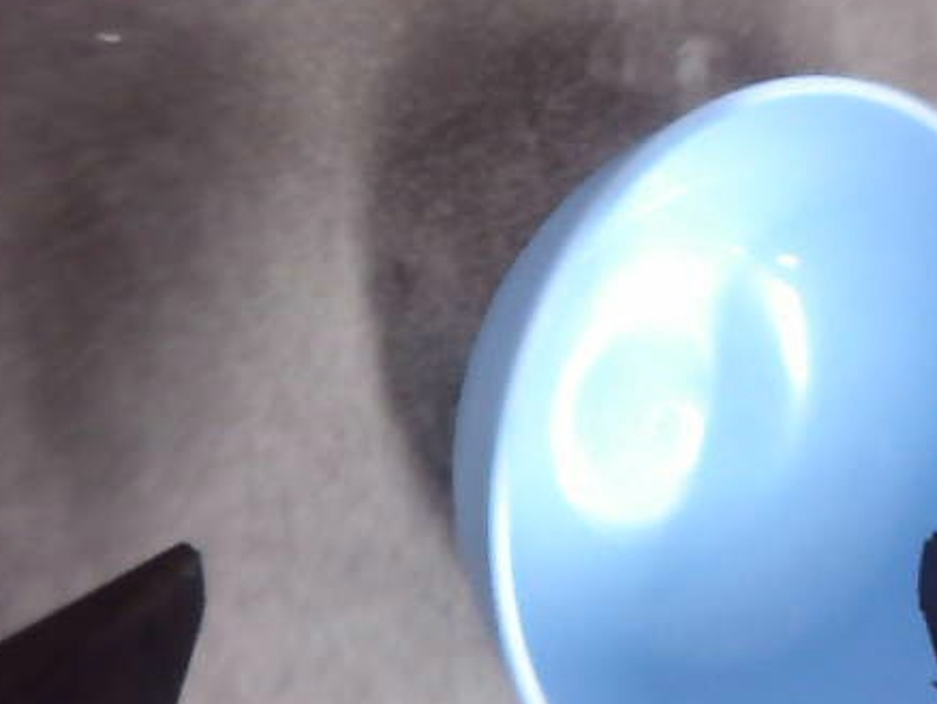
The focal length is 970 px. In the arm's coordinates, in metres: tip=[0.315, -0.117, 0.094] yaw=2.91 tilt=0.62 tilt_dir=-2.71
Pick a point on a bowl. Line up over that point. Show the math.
Bowl: at (764, 461)
Spot straight below the gripper: (505, 538)
Error right in the image: about 0.090 m
Error up in the image: about 0.000 m
Image right, in the arm's axes = (cos(yaw), sin(yaw)) = (cos(2.91), sin(2.91)) = (-0.973, 0.230)
Image up, in the arm's axes = (-sin(yaw), cos(yaw)) = (-0.230, -0.973)
Move = error right * image right + error up * image up = 0.090 * (-0.973, 0.230) + 0.000 * (-0.230, -0.973) = (-0.088, 0.021) m
New position = tip + move = (0.315, -0.117) + (-0.088, 0.021) = (0.227, -0.096) m
Length of the move = sqrt((-0.088)^2 + 0.021^2) = 0.090 m
Lined up before the move (within 0.02 m)? 0.090 >= 0.02, so no
